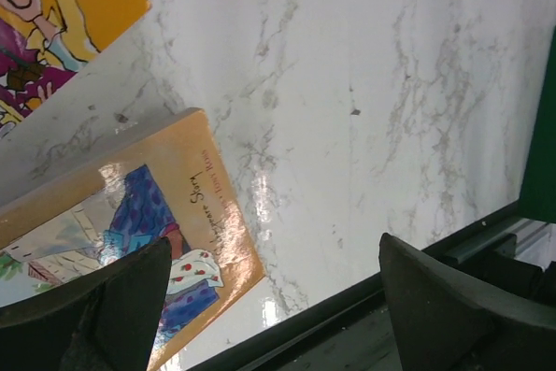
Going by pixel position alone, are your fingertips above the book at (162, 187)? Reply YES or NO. NO
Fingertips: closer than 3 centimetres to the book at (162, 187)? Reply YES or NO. NO
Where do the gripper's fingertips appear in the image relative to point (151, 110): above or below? below
